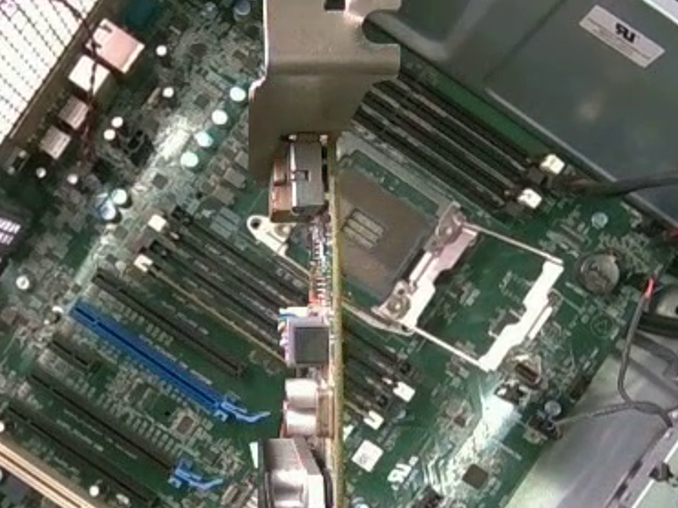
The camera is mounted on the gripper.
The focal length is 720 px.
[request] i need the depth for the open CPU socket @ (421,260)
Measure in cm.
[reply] 37.6 cm or so.
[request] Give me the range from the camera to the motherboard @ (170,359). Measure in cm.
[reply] That's 36.0 cm.
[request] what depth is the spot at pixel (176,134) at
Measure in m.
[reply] The depth is 0.372 m.
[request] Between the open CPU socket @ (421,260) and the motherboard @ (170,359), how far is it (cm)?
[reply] Around 13.8 cm, point to point.
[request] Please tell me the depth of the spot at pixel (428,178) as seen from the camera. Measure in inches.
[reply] Approximately 15.1 in.
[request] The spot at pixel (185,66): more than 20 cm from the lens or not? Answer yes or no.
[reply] yes
